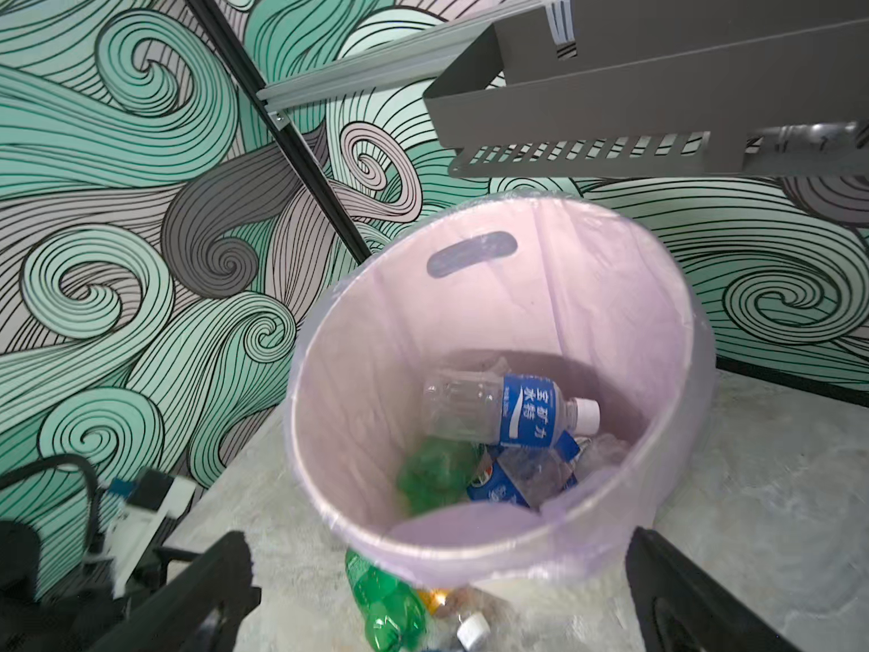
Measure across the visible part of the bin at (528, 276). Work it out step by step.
True size ≈ 22.7 cm
Edge pixels: (327, 523), (684, 278)
Size in the image = √((684 - 327)² + (523 - 278)²) = 433 px
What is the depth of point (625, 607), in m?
0.370
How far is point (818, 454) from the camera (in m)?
0.379
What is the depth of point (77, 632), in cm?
28.9
